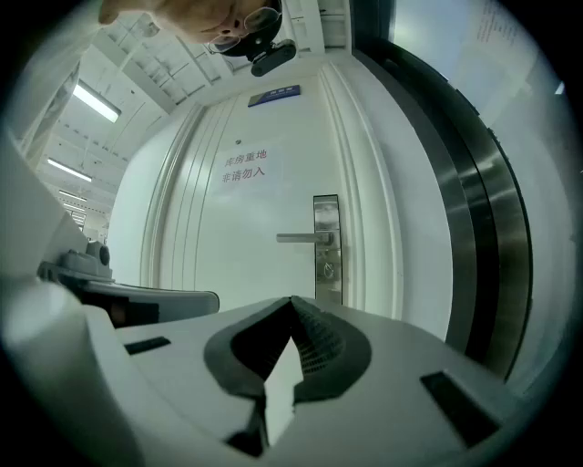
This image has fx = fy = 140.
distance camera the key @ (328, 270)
Maybe 33.0 cm.
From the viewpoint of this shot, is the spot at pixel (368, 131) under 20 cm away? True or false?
false
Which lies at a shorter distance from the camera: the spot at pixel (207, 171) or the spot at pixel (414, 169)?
Closer: the spot at pixel (414, 169)
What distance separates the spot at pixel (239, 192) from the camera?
The depth is 45.4 cm.
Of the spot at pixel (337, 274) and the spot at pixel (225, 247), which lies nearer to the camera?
The nearer one is the spot at pixel (337, 274).
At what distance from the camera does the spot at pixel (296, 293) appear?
I'd estimate 34.7 cm.
